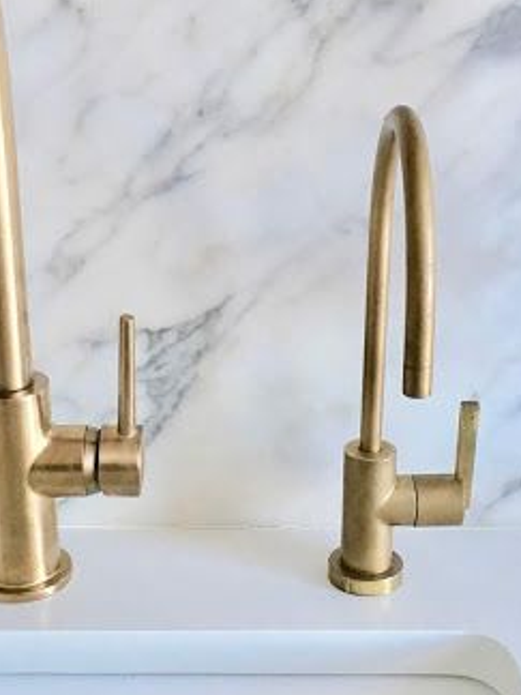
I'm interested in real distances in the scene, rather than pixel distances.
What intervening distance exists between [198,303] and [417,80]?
0.17 m

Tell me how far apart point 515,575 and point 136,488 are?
23 cm

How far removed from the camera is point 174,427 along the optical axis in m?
0.68

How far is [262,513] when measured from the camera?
2.31 feet

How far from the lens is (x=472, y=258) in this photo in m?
0.65

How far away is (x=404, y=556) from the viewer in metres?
0.68

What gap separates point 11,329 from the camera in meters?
0.56

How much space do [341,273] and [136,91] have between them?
0.49ft

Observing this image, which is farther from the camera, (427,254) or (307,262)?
(307,262)

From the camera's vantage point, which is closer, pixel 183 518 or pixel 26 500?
pixel 26 500

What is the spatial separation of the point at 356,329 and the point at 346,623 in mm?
162

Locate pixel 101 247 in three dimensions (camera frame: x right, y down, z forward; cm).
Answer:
(-9, -5, 64)

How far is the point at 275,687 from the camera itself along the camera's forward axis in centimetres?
62

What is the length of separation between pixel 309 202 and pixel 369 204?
0.12 ft

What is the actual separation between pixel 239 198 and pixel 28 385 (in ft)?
0.51

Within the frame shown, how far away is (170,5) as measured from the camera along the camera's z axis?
1.98 ft

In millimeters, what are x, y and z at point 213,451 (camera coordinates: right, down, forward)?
(-28, 61, 689)

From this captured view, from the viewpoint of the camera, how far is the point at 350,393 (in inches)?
26.6

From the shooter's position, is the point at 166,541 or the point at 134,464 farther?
the point at 166,541

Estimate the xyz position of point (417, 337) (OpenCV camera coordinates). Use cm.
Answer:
(7, 0, 56)

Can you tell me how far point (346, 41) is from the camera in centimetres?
61
